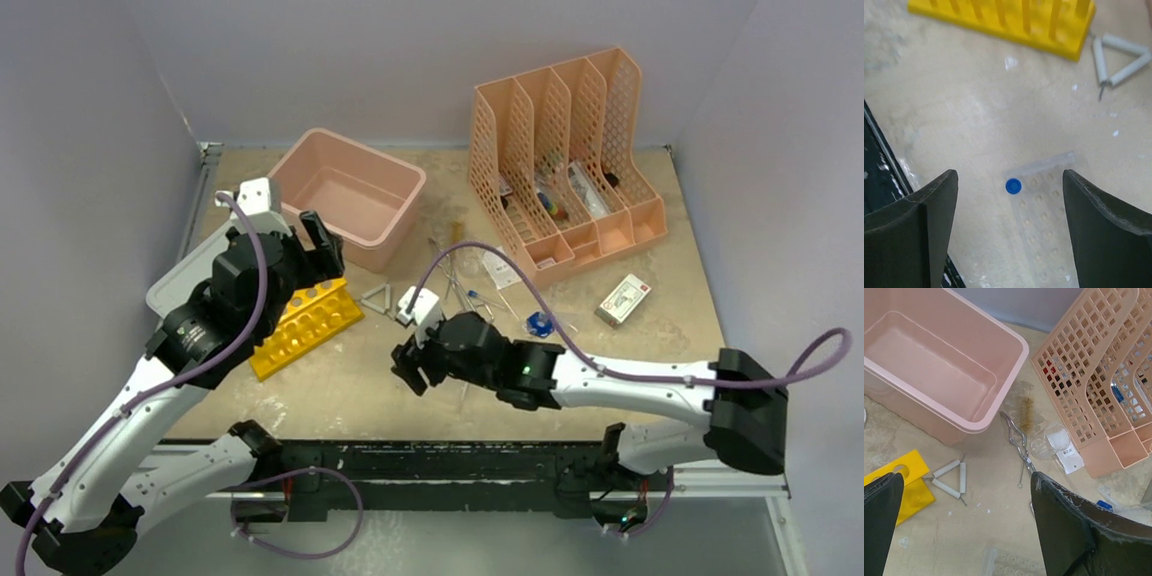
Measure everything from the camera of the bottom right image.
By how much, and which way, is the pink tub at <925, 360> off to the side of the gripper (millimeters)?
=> Left by 104 mm
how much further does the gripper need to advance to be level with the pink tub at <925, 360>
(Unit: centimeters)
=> 39 cm
